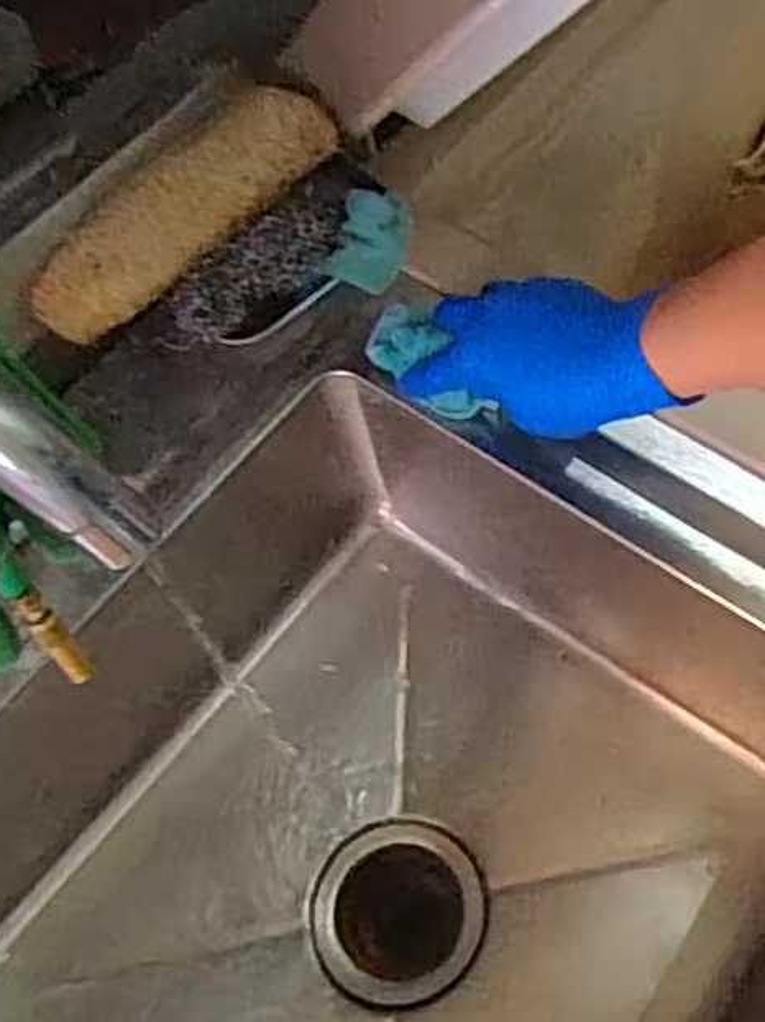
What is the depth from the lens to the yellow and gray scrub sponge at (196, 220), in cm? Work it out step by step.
Opposite edges: (40, 324), (314, 98)
Physical span across the line of sight ≈ 18.0 cm
Span in the image = √((314 - 40)² + (324 - 98)²) = 355 px
Focal length ≈ 1000 px
Distance = focal length × physical span / span in the image = 1000 × 18.0 / 355 = 50.7 cm
